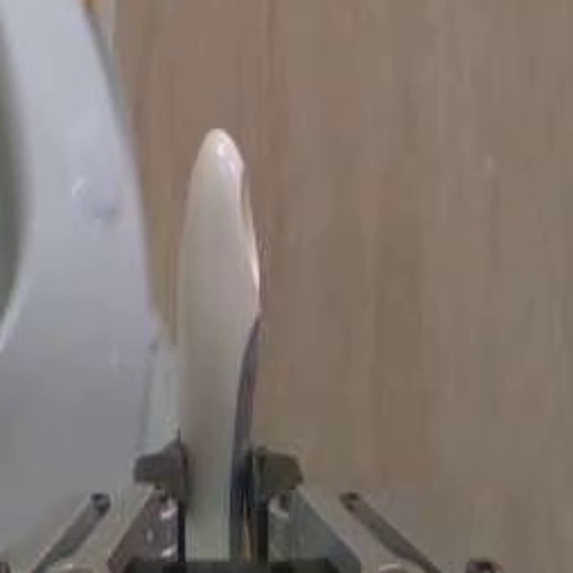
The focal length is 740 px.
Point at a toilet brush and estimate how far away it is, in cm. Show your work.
Pixel: (215, 237)
Edge pixels: (179, 344), (258, 344)
Size in pixels = 258 - 179 = 79 px
Actual size ≈ 2.3 cm
Distance = focal length × actual size / size in pixels = 740 × 2.3 / 79 = 21.5 cm
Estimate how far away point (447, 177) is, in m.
0.625
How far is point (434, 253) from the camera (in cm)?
62.4
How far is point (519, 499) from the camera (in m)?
0.553
